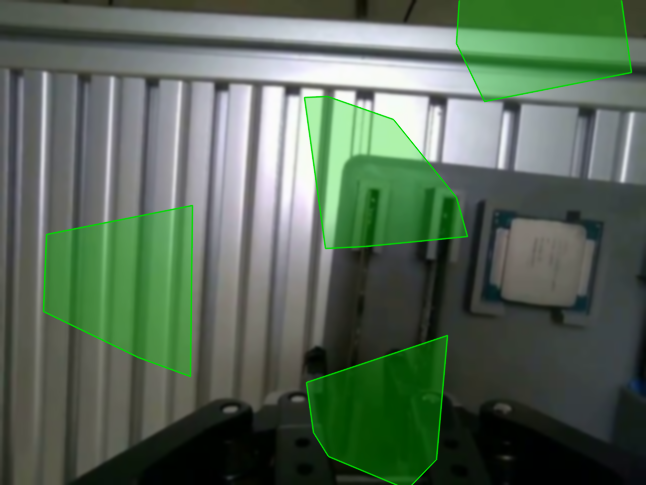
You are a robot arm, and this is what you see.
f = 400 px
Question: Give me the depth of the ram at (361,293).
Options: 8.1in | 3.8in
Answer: 8.1in

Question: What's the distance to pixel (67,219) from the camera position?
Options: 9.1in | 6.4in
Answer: 9.1in

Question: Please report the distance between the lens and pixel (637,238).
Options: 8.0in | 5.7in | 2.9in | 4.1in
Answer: 8.0in

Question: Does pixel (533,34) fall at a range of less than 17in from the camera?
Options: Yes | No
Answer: Yes

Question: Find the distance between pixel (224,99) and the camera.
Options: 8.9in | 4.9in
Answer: 8.9in

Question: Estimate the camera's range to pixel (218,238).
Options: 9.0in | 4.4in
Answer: 9.0in

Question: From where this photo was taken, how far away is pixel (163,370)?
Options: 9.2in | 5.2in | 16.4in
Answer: 9.2in

